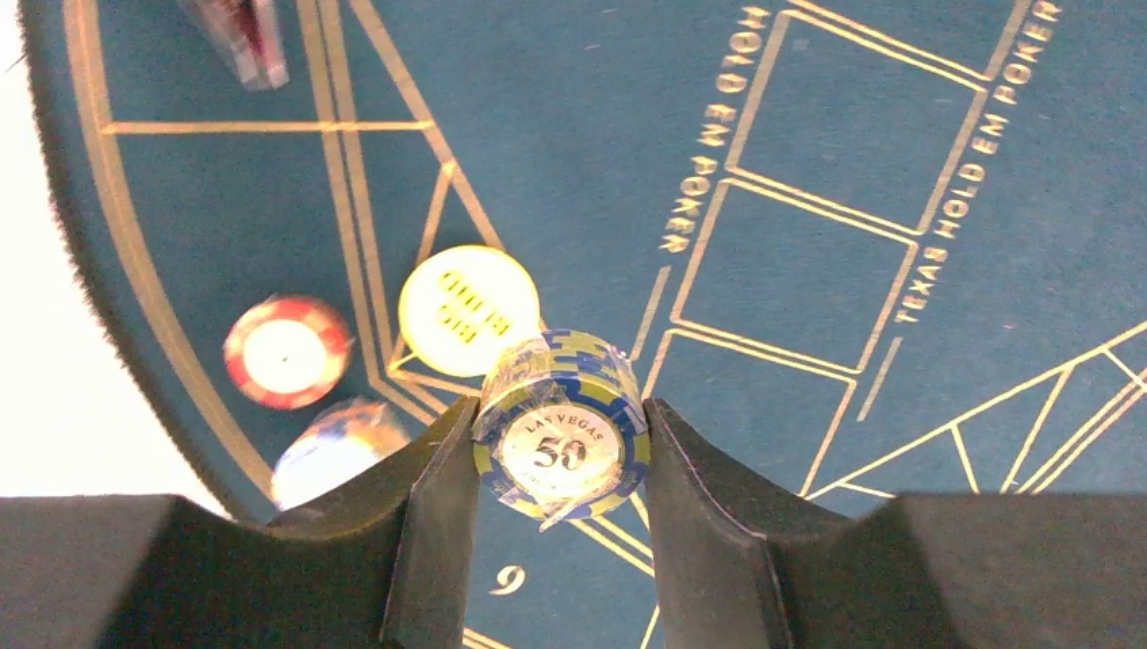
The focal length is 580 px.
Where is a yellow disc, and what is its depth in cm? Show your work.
Location: (467, 300)
Opposite edges: (411, 351), (521, 266)
Span in the image = √((521 - 411)² + (351 - 266)²) = 139 px
Physical span ≈ 5.4 cm
Distance from the camera = focal length · physical span / span in the image = 580 · 5.4 / 139 = 22.5 cm
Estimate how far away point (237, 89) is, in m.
0.200
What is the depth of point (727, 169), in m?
0.224
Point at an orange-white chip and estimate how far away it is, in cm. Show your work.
Location: (288, 338)
Opposite edges: (245, 394), (330, 309)
Span in the image = √((330 - 245)² + (394 - 309)²) = 120 px
Physical span ≈ 4.4 cm
Distance from the camera = focal length · physical span / span in the image = 580 · 4.4 / 120 = 21.3 cm
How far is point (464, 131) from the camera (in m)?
0.211
